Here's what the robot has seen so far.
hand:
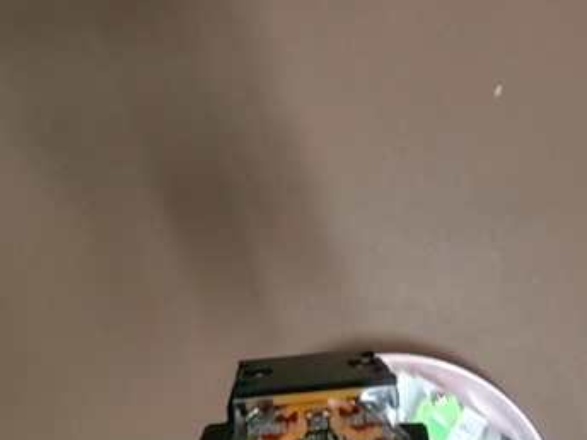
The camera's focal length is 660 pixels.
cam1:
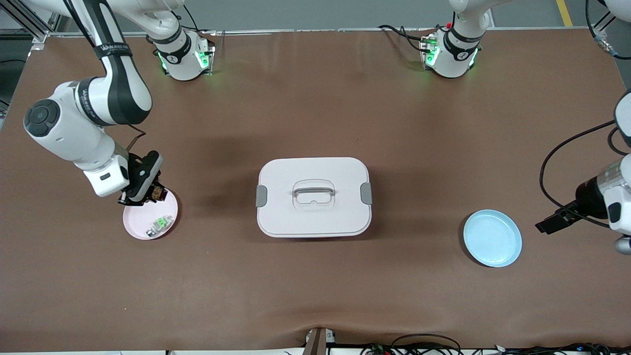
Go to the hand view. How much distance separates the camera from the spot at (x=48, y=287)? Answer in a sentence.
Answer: The distance from the camera to the spot at (x=48, y=287) is 364 millimetres.
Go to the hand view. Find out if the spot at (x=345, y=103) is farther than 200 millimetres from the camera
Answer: Yes
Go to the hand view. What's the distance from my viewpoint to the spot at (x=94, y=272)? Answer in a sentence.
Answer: In camera coordinates, the spot at (x=94, y=272) has a depth of 363 millimetres.
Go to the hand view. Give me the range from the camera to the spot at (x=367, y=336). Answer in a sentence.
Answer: The camera sees the spot at (x=367, y=336) at a depth of 358 millimetres.
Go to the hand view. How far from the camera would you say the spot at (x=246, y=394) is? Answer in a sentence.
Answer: The camera is separated from the spot at (x=246, y=394) by 136 millimetres.
